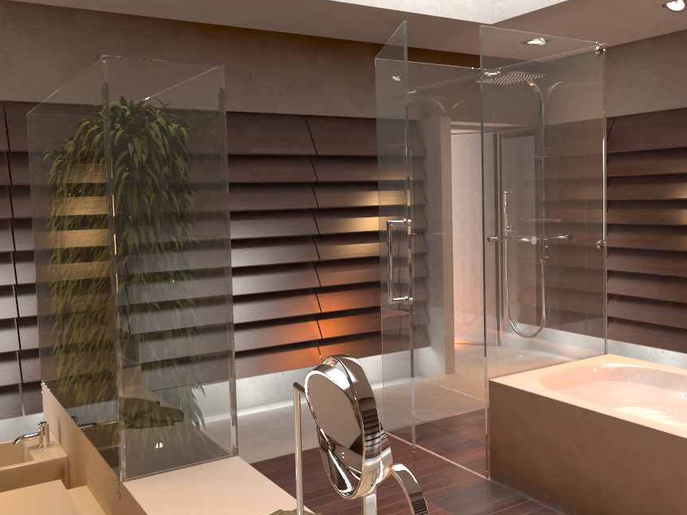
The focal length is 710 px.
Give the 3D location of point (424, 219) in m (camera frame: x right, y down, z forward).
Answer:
(0.49, -0.23, 4.32)

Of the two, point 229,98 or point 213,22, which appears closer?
point 213,22

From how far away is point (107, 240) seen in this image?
6.66 ft

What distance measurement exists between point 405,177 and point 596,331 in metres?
1.47

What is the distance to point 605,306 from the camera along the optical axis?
12.8 feet

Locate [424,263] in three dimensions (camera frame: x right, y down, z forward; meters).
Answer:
(0.49, 0.04, 4.34)

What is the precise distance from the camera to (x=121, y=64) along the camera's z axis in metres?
1.99

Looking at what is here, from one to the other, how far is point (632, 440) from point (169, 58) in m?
3.49

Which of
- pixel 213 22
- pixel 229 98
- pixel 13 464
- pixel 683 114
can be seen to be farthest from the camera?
pixel 683 114

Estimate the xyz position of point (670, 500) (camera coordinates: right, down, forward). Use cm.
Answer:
(122, 91, 264)

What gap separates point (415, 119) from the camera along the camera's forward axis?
4243mm

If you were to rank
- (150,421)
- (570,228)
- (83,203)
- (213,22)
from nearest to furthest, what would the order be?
(150,421), (83,203), (570,228), (213,22)

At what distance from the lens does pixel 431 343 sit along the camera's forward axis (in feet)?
14.4

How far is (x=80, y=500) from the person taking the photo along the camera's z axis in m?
2.39

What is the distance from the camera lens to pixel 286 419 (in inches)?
180

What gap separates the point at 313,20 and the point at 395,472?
3713 millimetres

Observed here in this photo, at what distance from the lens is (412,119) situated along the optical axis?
13.9 feet

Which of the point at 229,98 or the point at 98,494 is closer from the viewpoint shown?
the point at 98,494

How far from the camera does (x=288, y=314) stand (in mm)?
5025

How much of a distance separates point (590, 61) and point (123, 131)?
268cm

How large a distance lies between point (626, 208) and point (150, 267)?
451cm

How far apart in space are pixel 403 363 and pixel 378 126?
4.52 feet
